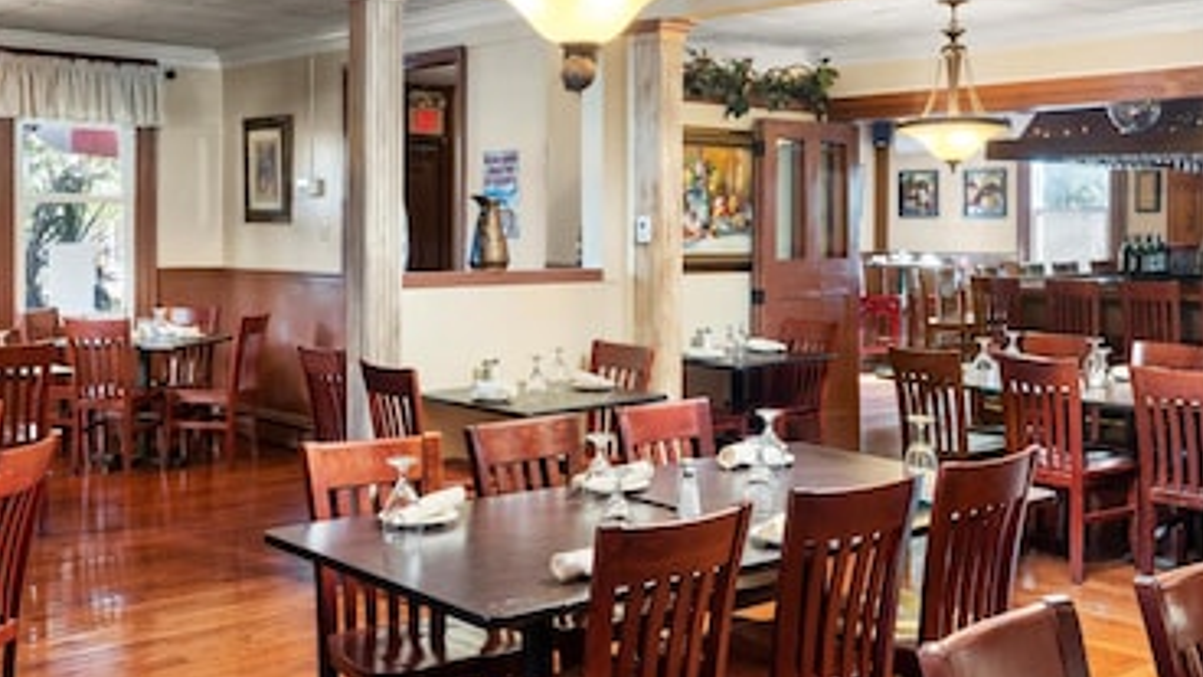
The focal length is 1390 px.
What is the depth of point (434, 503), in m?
3.202
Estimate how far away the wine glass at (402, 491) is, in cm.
321.9
